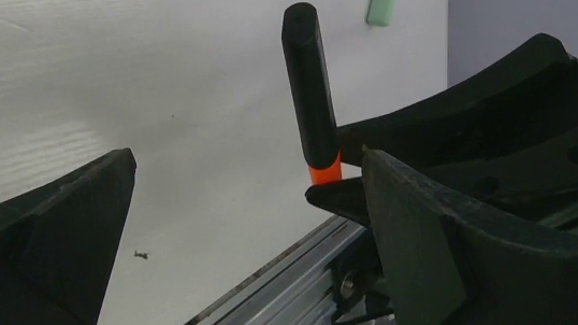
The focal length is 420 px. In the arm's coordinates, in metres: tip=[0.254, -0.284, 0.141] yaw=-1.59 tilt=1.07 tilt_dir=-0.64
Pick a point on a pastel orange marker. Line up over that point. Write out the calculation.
Pastel orange marker: pixel (302, 45)
Spot straight below the gripper: (86, 125)
Gap right in the picture ≈ 0.008 m
Gap up in the picture ≈ 0.039 m
Picture right, in the arm's axes = (cos(yaw), sin(yaw)) = (cos(-1.59), sin(-1.59)) = (-0.019, -1.000)
Picture up, in the arm's axes = (-sin(yaw), cos(yaw)) = (1.000, -0.019)
Move = gap right × picture right + gap up × picture up = 0.008 × (-0.019, -1.000) + 0.039 × (1.000, -0.019) = (0.039, -0.009) m
Goal = tip + move = (0.254, -0.284) + (0.039, -0.009) = (0.293, -0.293) m
Distance to move = √(0.039² + (-0.009)²) = 0.040 m
Lined up before the move (within 0.02 m)? 0.040 ≥ 0.02, so no
